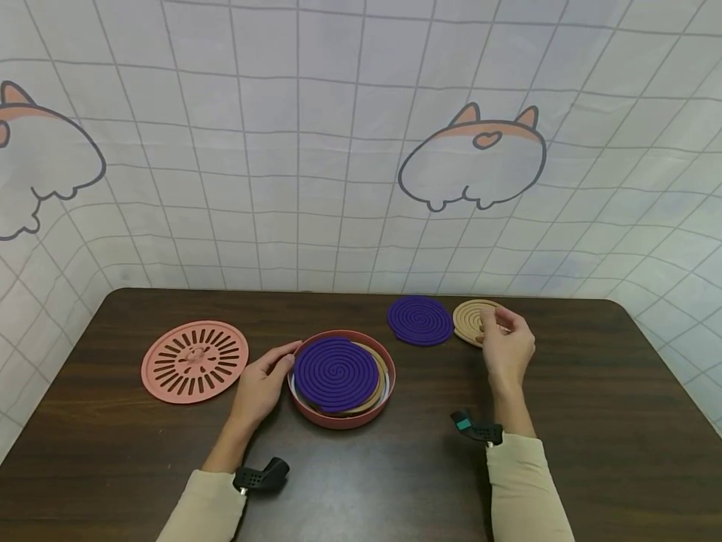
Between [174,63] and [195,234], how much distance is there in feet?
0.935

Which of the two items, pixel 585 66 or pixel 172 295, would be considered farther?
pixel 172 295

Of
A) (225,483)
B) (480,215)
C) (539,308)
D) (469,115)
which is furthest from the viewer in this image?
(539,308)

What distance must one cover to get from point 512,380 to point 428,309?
243mm

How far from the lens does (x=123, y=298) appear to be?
679 mm

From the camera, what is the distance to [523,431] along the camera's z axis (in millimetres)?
467

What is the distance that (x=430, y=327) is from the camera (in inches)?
26.78

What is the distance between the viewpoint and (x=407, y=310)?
0.706 meters

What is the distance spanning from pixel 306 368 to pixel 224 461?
0.527 feet

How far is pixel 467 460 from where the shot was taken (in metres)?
0.518

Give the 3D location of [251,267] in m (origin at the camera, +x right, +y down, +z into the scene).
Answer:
(-0.200, -0.007, 0.679)

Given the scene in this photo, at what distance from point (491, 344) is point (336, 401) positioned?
0.761ft

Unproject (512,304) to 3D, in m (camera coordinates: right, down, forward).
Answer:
(0.314, 0.077, 0.789)

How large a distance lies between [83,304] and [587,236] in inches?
33.71

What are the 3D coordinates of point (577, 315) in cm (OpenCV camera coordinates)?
(43.5, 9.8, 76.6)

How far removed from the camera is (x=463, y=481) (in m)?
0.497

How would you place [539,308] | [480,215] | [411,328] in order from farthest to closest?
[539,308] → [411,328] → [480,215]

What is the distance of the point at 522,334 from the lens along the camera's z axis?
0.535 m

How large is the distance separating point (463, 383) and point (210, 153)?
545mm

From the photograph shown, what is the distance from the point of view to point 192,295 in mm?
715

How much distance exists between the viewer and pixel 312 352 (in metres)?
0.564

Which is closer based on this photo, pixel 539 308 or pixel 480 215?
pixel 480 215

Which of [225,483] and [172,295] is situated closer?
[225,483]
